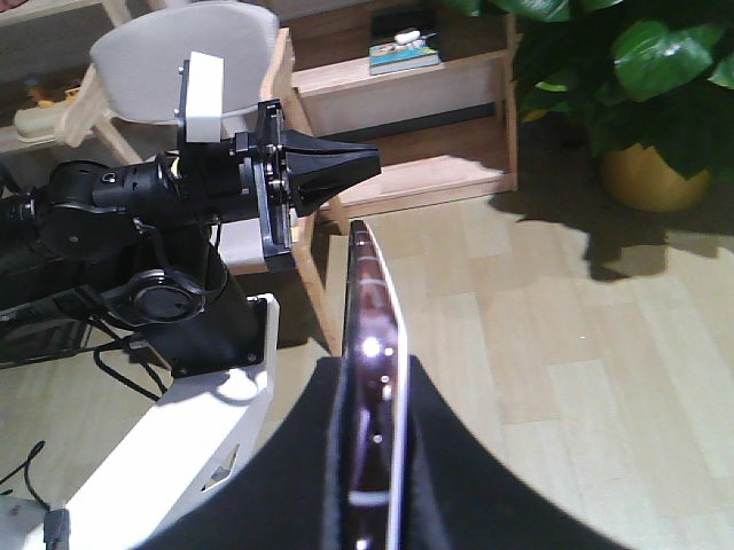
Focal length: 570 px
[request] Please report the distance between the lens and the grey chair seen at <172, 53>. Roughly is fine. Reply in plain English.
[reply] From the look of it, the grey chair seen at <172, 53> is 134 cm from the camera.
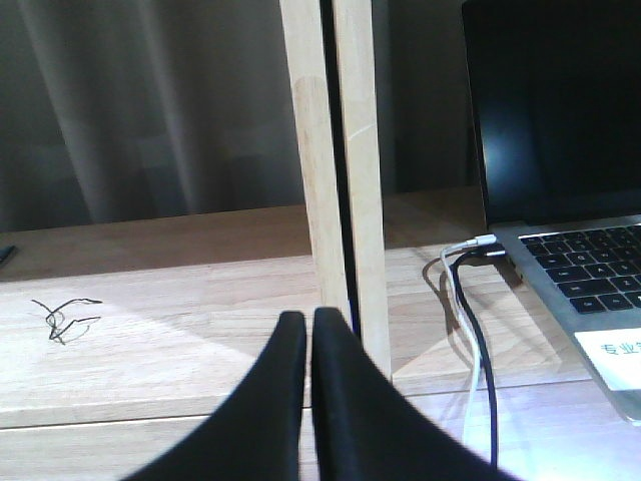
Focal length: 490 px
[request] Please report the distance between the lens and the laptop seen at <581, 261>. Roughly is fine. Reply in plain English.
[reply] From the look of it, the laptop seen at <581, 261> is 41 cm from the camera.
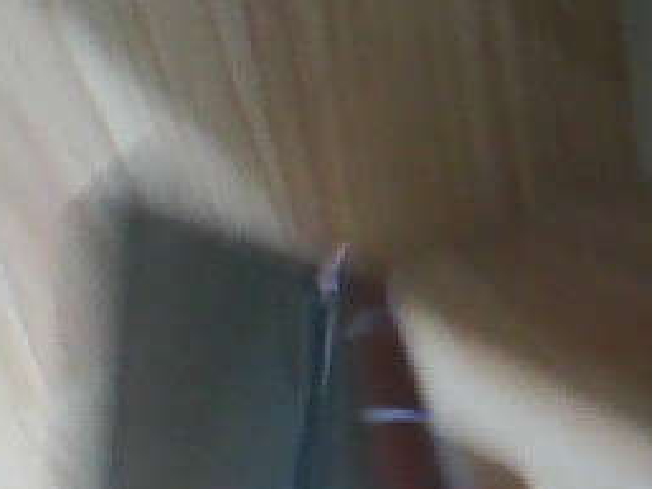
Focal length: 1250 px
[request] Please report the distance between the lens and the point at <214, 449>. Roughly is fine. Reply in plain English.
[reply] From the look of it, the point at <214, 449> is 19 cm from the camera.
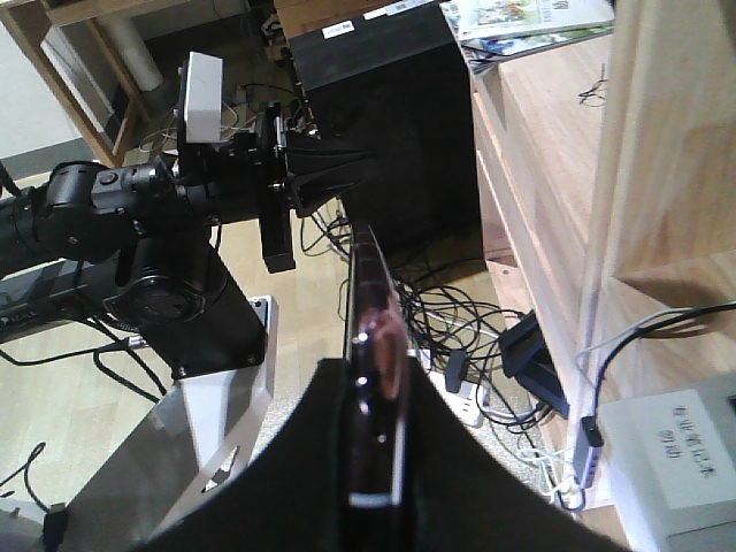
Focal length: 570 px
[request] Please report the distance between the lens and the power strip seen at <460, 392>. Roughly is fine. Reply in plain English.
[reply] From the look of it, the power strip seen at <460, 392> is 129 cm from the camera.
